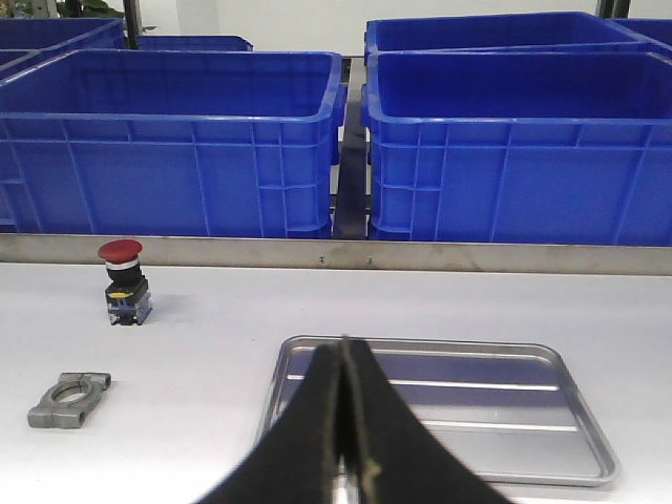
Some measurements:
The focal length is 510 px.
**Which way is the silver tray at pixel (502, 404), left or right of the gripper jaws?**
Right, no doubt.

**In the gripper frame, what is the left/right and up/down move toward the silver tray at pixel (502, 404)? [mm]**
Go 122 millimeters right and 175 millimeters down.

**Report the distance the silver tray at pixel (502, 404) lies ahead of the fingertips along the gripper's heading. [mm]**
213 millimeters.

